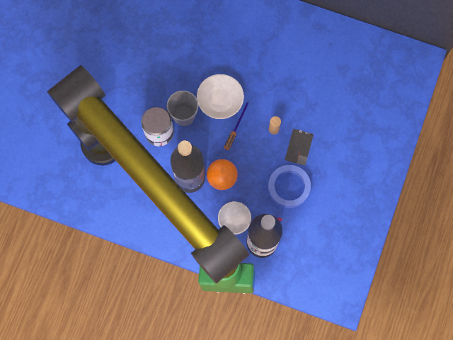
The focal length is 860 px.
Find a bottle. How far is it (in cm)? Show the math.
Location: (187, 167)
Edge pixels: (172, 168), (203, 165)
Span in pixels = √((203 - 172)² + (168 - 165)²) = 31 px
Real span ≈ 7.3 cm
Depth = focal length · real span / span in pixels = 860 · 7.3 / 31 = 202.5 cm
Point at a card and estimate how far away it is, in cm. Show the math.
Location: (299, 146)
Edge pixels: (295, 162), (303, 131)
Span in pixels = √((303 - 295)² + (162 - 131)²) = 32 px
Real span ≈ 8.3 cm
Depth = focal length · real span / span in pixels = 860 · 8.3 / 32 = 223.1 cm
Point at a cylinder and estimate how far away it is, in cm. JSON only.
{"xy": [274, 125], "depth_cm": 212.1}
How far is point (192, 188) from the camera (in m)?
2.106
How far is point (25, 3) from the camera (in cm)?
226.4
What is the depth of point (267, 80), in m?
2.219
